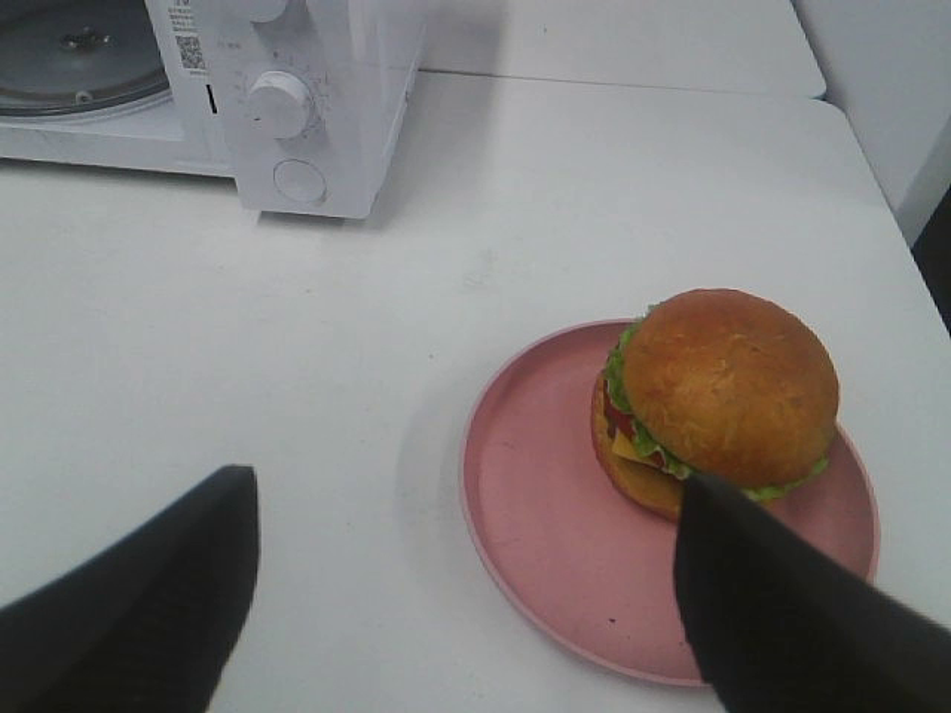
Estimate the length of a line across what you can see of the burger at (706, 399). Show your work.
Actual size: about 11.9 cm
Opposite edges: (592, 423), (834, 374)
Size in pixels = sqrt((834 - 592)^2 + (423 - 374)^2) = 247 px
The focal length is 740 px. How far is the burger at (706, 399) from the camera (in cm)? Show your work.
Distance = focal length * actual size / size in pixels = 740 * 11.9 / 247 = 35.7 cm
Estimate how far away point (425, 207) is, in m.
0.56
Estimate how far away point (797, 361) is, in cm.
33.2
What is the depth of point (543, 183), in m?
0.59
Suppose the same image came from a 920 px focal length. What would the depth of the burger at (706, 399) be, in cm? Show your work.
Distance = focal length * actual size / size in pixels = 920 * 11.9 / 247 = 44.3 cm
